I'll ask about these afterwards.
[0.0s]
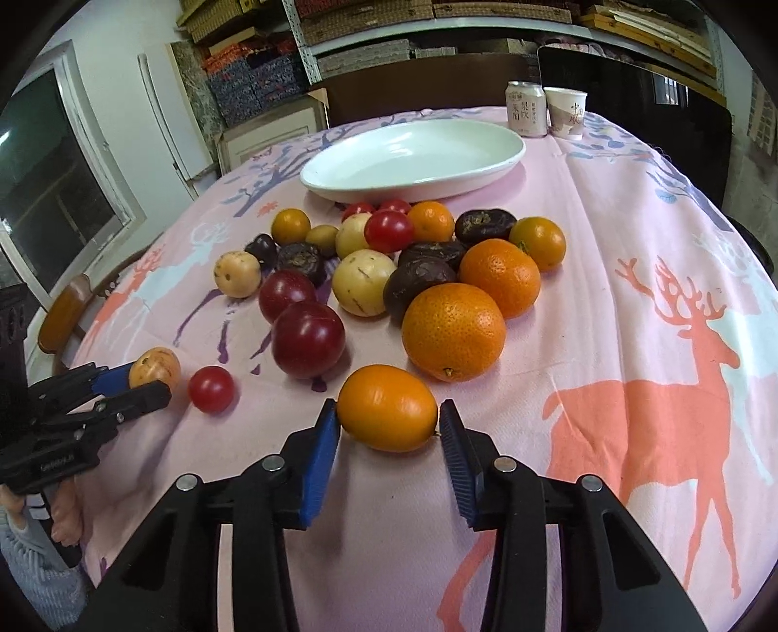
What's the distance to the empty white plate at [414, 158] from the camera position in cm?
The empty white plate at [414, 158] sits about 33.5 centimeters away.

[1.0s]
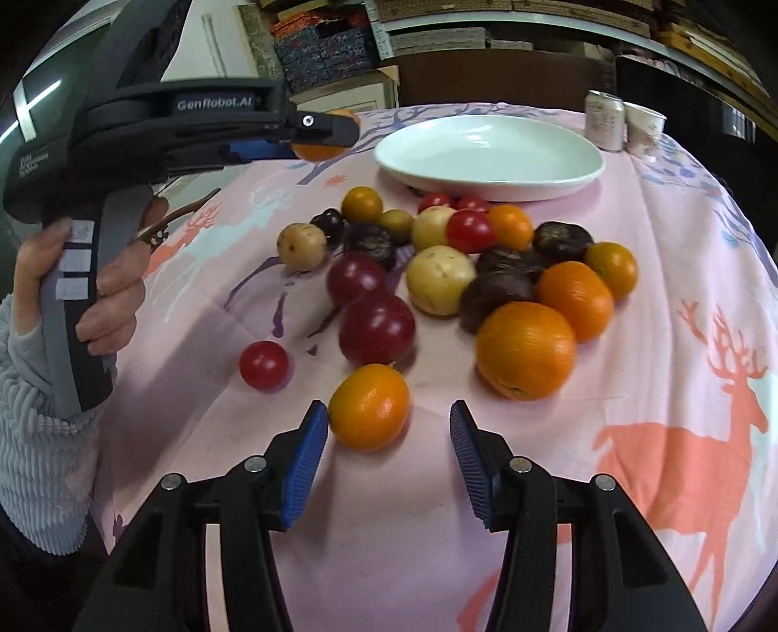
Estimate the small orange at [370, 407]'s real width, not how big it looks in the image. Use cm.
About 3.7 centimeters across.

